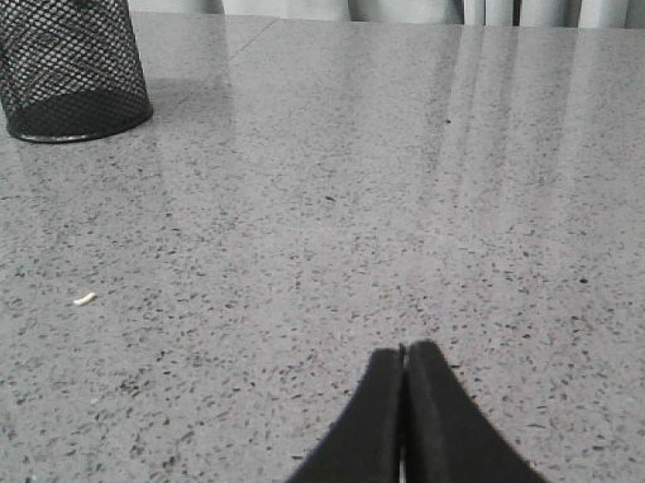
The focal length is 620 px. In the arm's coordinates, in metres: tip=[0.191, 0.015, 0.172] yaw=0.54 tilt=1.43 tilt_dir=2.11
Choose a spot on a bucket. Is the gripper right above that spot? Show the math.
Bucket: at (67, 41)
Spot straight below the gripper: below the picture
Gap right in the picture ≈ -0.179 m
Gap up in the picture ≈ 0.259 m
Picture right, in the arm's axes = (cos(yaw), sin(yaw)) = (cos(0.54), sin(0.54)) = (0.858, 0.514)
Picture up, in the arm's axes = (-sin(yaw), cos(yaw)) = (-0.514, 0.858)
Move = gap right × picture right + gap up × picture up = -0.179 × (0.858, 0.514) + 0.259 × (-0.514, 0.858) = (-0.287, 0.130) m
Goal = tip + move = (0.191, 0.015) + (-0.287, 0.130) = (-0.096, 0.145) m
Distance to move = √((-0.287)² + 0.130²) = 0.315 m
Lined up (within 0.02 m)? 0.315 ≥ 0.02, so no
